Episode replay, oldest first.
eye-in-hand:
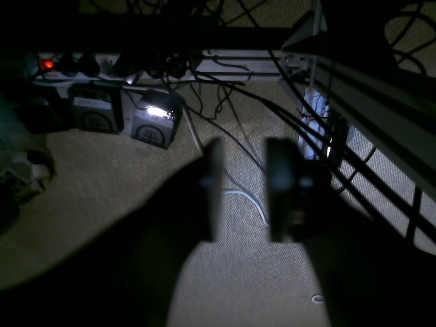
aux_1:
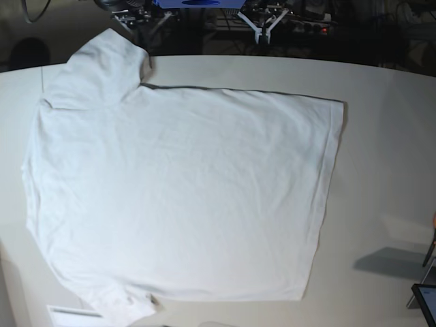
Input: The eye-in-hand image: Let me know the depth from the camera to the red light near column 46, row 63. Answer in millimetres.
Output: About 488 mm.
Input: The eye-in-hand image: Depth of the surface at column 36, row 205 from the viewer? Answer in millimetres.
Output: About 798 mm.
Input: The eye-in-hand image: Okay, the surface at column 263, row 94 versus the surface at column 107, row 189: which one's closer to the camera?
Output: The surface at column 263, row 94.
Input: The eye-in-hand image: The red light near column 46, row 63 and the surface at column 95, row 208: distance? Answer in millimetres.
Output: About 425 mm.
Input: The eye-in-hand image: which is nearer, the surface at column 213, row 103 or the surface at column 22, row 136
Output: The surface at column 213, row 103.
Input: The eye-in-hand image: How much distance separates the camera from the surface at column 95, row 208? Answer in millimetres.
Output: About 770 mm.
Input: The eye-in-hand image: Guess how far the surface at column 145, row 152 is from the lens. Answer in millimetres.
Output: About 660 mm.
